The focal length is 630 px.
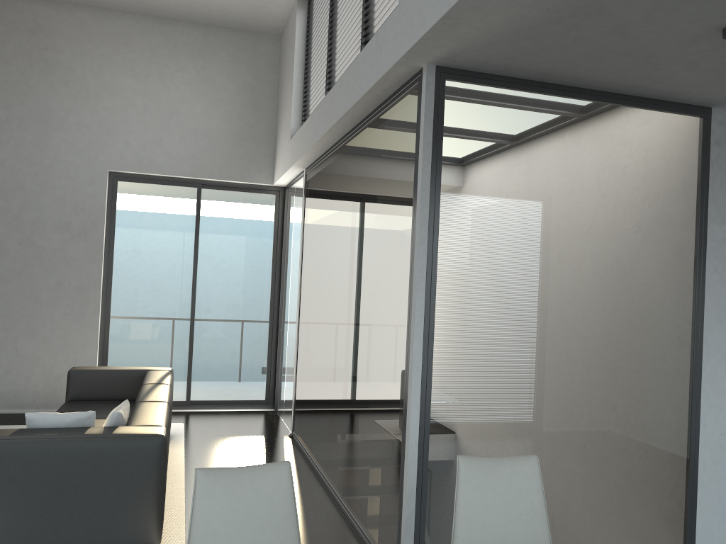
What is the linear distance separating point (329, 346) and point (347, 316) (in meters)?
0.59

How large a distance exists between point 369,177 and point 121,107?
422 cm

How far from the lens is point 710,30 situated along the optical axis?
8.66ft

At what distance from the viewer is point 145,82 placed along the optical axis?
281 inches

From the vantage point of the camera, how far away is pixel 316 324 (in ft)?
18.0

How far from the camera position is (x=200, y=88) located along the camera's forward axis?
7307 millimetres

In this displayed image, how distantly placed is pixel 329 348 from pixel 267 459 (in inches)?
50.2

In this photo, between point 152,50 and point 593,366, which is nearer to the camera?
point 593,366

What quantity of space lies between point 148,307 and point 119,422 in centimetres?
370

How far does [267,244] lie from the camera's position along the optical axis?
7.64m

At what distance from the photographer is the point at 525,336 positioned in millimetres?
3355

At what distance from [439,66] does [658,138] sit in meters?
1.38

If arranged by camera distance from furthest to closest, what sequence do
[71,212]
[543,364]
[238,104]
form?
[238,104] → [71,212] → [543,364]

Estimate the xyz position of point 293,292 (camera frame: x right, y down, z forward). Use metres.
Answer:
(-0.74, 0.22, 6.72)

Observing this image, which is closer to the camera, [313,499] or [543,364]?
[543,364]

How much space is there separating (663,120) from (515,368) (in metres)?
1.68

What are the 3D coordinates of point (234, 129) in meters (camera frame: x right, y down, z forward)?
(-1.52, -1.68, 7.41)

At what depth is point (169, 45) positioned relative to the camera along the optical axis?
7.21 meters

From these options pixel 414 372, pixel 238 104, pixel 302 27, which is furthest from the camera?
pixel 238 104

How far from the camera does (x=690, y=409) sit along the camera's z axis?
12.0 ft

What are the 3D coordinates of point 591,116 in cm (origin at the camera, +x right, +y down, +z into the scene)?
(126, -86, 348)

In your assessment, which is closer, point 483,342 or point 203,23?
point 483,342

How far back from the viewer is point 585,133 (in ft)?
11.4
